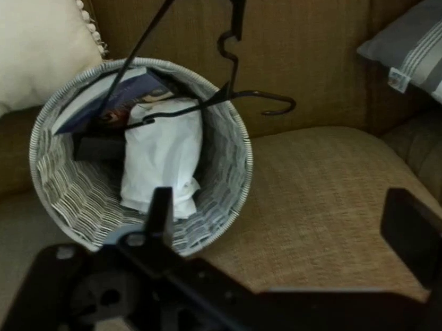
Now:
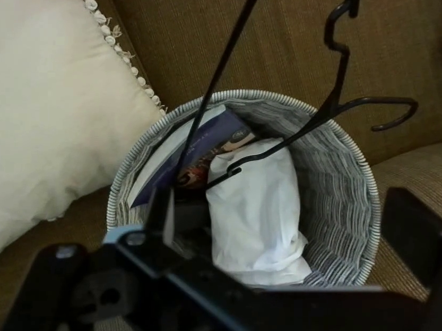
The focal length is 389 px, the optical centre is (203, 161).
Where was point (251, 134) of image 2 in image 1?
[170, 92]
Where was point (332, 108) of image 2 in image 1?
[227, 93]
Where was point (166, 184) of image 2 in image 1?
[89, 120]
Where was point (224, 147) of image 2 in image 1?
[144, 98]
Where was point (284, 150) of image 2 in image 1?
[195, 112]
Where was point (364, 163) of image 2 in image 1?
[247, 139]
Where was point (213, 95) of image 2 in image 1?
[136, 58]
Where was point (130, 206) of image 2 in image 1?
[54, 134]
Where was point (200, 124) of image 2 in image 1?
[122, 80]
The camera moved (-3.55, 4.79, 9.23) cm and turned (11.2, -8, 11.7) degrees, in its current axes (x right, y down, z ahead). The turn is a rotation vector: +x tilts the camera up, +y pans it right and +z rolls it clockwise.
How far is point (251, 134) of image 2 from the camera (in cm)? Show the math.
Match in image 1: (170, 92)
Lens distortion: small
Corrected for the turn = (170, 92) rotated by (-11.2, 8, -11.7) degrees = (219, 171)
Disparity in y = 171 - 134 = 37 px
Pixels from centre = 171 - 161 = 10 px
Depth = (focal length * move down - pixels from centre * move ahead) / disparity = (389 * 4.79 - 10 * 9.23) / 37 = (1863.31 - 92.3) / 37 = 1771.01 / 37 = 47.9 cm
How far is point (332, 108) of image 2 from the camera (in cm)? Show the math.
Match in image 1: (227, 93)
Lens distortion: small
Corrected for the turn = (227, 93) rotated by (-11.2, 8, -11.7) degrees = (275, 160)
Disparity in x = 275 - 332 = -57 px
Pixels from centre = 275 - 203 = 72 px
Depth = (focal length * move right - pixels from centre * move ahead) / disparity = (389 * (-3.55) - 72 * 9.23) / (-57) = (-1380.95 - 664.56) / (-57) = -2045.51 / (-57) = 35.9 cm
